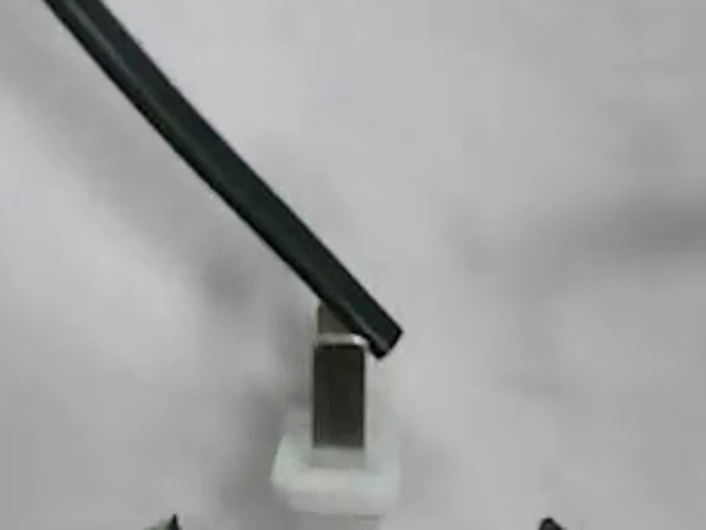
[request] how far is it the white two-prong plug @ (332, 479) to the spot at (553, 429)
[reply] approximately 3.3cm
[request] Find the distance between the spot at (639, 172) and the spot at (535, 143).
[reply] approximately 1.4cm
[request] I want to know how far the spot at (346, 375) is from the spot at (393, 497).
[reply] approximately 2.0cm
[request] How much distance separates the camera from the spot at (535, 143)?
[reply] approximately 13.9cm
